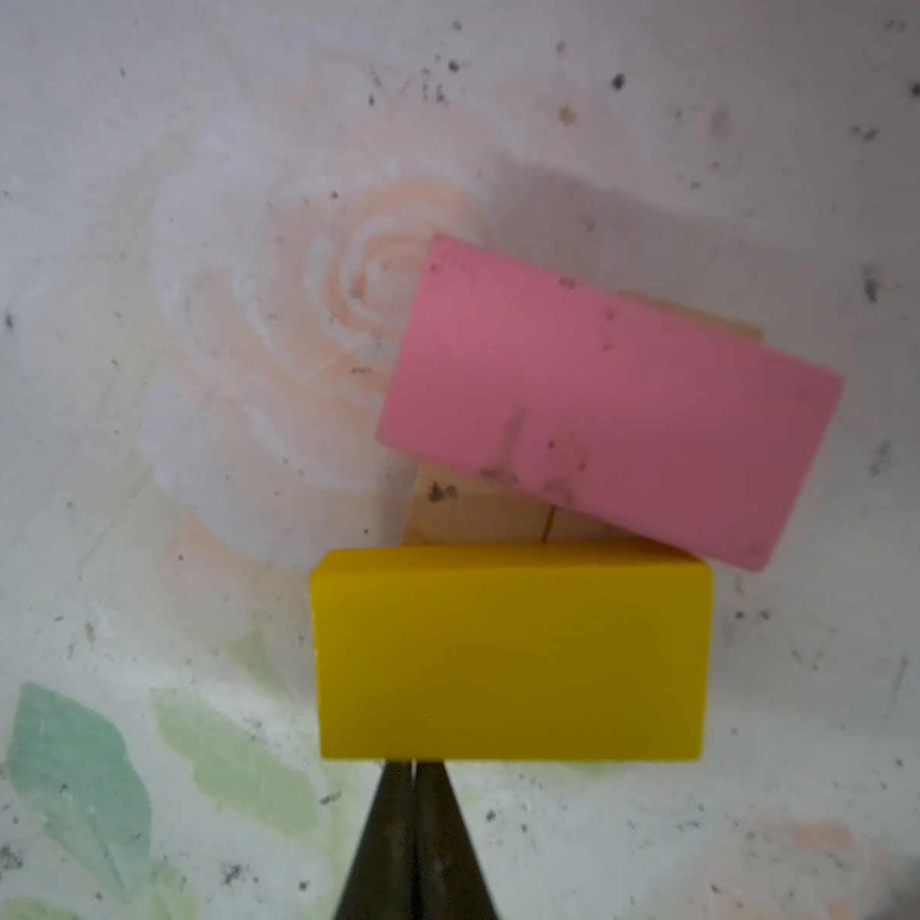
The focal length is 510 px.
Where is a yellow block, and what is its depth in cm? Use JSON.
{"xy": [536, 649], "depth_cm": 7.8}
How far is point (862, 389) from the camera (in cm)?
9.8
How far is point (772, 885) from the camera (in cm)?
11.5
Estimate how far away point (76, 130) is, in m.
0.098
